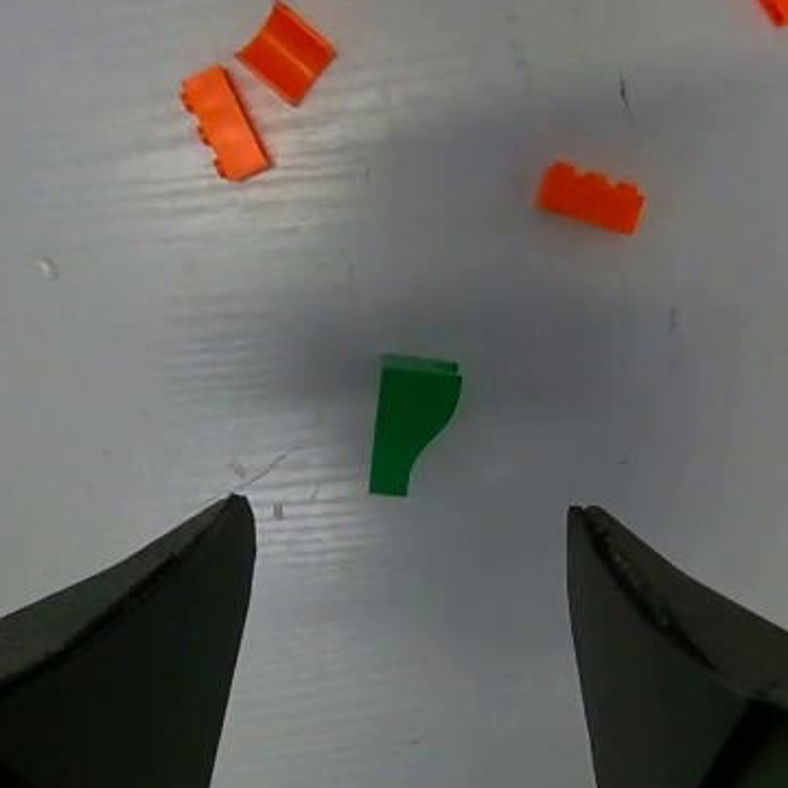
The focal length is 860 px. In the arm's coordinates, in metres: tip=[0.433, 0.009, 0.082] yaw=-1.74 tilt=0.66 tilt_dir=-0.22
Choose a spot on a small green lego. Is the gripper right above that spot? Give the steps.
Small green lego: at (416, 399)
Where the gripper would land: (409, 438)
Gap right in the image ~ 0.001 m
Gap up in the image ~ 0.009 m
Image right, in the arm's axes = (cos(yaw), sin(yaw)) = (cos(-1.74), sin(-1.74)) = (-0.168, -0.986)
Image up, in the arm's axes = (-sin(yaw), cos(yaw)) = (0.986, -0.168)
Move = gap right * image right + gap up * image up = 0.001 * (-0.168, -0.986) + 0.009 * (0.986, -0.168) = (0.009, -0.002) m
Goal = tip + move = (0.433, 0.009) + (0.009, -0.002) = (0.442, 0.007) m
Distance to move = sqrt(0.009**2 + (-0.002)**2) = 0.009 m
Lined up (within 0.02 m)? 0.009 < 0.02, so yes
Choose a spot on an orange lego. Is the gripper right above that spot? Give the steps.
Orange lego: at (292, 51)
Where the gripper would land: (409, 438)
Gap right in the image ~ -0.026 m
Gap up in the image ~ 0.088 m
Image right, in the arm's axes = (cos(yaw), sin(yaw)) = (cos(-1.74), sin(-1.74)) = (-0.168, -0.986)
Image up, in the arm's axes = (-sin(yaw), cos(yaw)) = (0.986, -0.168)
Move = gap right * image right + gap up * image up = -0.026 * (-0.168, -0.986) + 0.088 * (0.986, -0.168) = (0.091, 0.011) m
Goal = tip + move = (0.433, 0.009) + (0.091, 0.011) = (0.524, 0.020) m
Distance to move = sqrt(0.091**2 + 0.011**2) = 0.092 m
Lined up (within 0.02 m)? 0.092 >= 0.02, so no
